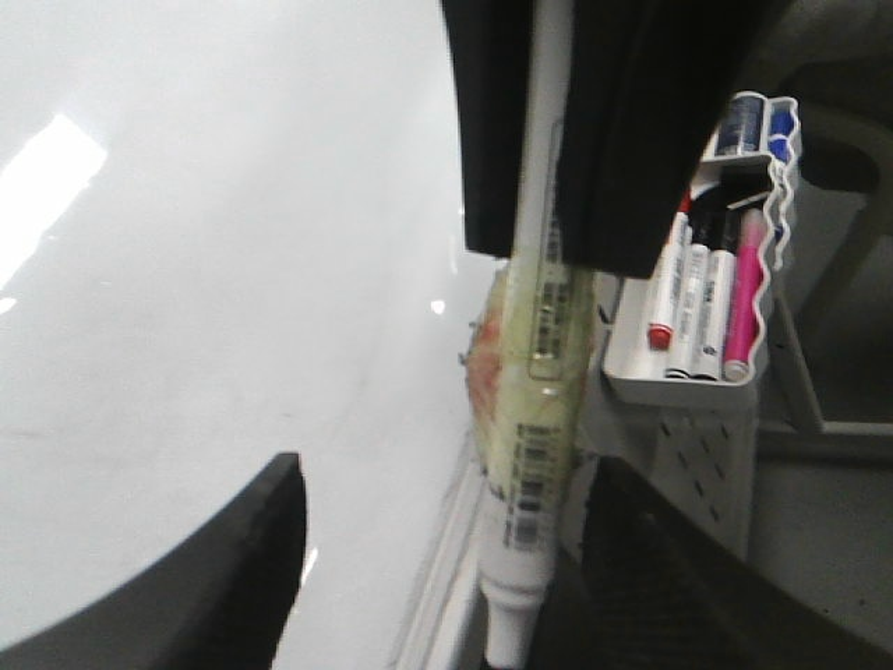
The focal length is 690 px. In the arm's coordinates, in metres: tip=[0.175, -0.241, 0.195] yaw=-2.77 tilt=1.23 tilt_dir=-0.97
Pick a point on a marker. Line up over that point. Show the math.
Marker: pixel (743, 321)
Where the gripper would land: (498, 550)
Gap right in the picture ≈ 0.056 m
Gap up in the picture ≈ 0.232 m
Picture right, in the arm's axes = (cos(yaw), sin(yaw)) = (cos(-2.77), sin(-2.77)) = (-0.932, -0.363)
Picture up, in the arm's axes = (-sin(yaw), cos(yaw)) = (0.363, -0.932)
Move = gap right × picture right + gap up × picture up = 0.056 × (-0.932, -0.363) + 0.232 × (0.363, -0.932) = (0.032, -0.237) m
New position = tip + move = (0.175, -0.241) + (0.032, -0.237) = (0.207, -0.478) m
Distance to move = √(0.032² + (-0.237)²) = 0.239 m
Already lined up (within 0.02 m)? 0.239 ≥ 0.02, so no
